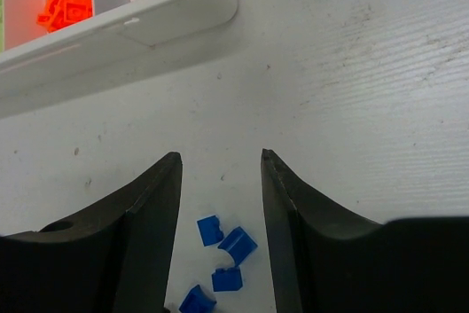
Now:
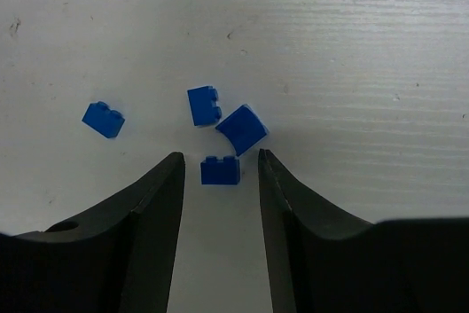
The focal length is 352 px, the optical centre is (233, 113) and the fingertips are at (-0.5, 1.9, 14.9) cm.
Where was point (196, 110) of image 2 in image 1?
[204, 235]
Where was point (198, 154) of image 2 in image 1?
[209, 269]
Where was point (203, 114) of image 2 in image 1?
[210, 237]
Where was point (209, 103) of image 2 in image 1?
[213, 228]
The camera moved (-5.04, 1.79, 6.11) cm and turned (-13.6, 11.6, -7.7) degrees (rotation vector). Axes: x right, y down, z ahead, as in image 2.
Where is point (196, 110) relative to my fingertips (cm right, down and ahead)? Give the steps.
Same point in image 1: (204, 235)
Lens distortion: small
Corrected for the turn = (204, 235) rotated by (13.6, -11.6, 7.7) degrees = (123, 140)
Parallax in x = 123 - 196 = -73 px
Pixels from centre = 123 - 233 = -110 px
Depth = (focal length · move right - pixels from centre · move ahead) / parallax = (352 · (-5.04) - (-110) · 6.11) / (-73) = (-1774.08 - (-672.1)) / (-73) = -1101.98 / (-73) = 15.1 cm
Right of the camera = (x - centre x) · depth / focal length = (196 - 233) · 15.1 / 352 = -1.6 cm
Down from the camera = (y - centre y) · depth / focal length = (110 - 113) · 15.1 / 352 = -0.1 cm
Offset = (right, down, depth) - fingertips = (-1.6, -0.1, 15.1) - (-0.5, 1.9, 14.9) = (-1.1, -2.0, 0.2) cm
Is that point where the fingertips would close? no
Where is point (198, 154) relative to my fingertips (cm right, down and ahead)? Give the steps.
Same point in image 1: (209, 269)
Lens distortion: small
Corrected for the turn = (209, 269) rotated by (13.6, -11.6, 7.7) degrees = (125, 172)
Parallax in x = 125 - 198 = -73 px
Pixels from centre = 125 - 233 = -108 px
Depth = (focal length · move right - pixels from centre · move ahead) / parallax = (352 · (-5.04) - (-108) · 6.11) / (-73) = (-1774.08 - (-659.88)) / (-73) = -1114.2 / (-73) = 15.3 cm
Right of the camera = (x - centre x) · depth / focal length = (198 - 233) · 15.3 / 352 = -1.5 cm
Down from the camera = (y - centre y) · depth / focal length = (154 - 113) · 15.3 / 352 = 1.8 cm
Offset = (right, down, depth) - fingertips = (-1.5, 1.8, 15.3) - (-0.5, 1.9, 14.9) = (-1.0, -0.1, 0.4) cm
Is that point where the fingertips would close? yes
